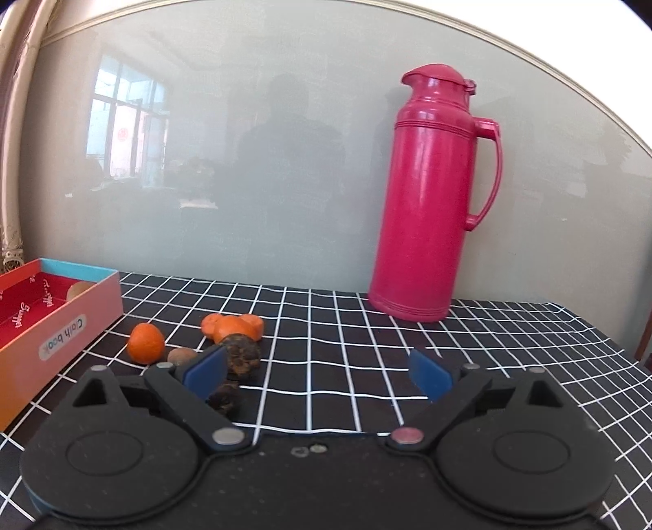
Looking through the camera, the spot at pixel 302,405 is about 24 centimetres away.
The Euclidean distance from the spot at pixel 201,215 to the spot at pixel 364,211 measures 28 centimetres.
Going straight from the spot at pixel 368,376 to the spot at pixel 302,405 covers 8 centimetres.
Looking at the spot at pixel 368,376 and the spot at pixel 304,25, the one further back is the spot at pixel 304,25.
The estimated distance from the spot at pixel 304,25 to the spot at pixel 186,202 is 38 centimetres.
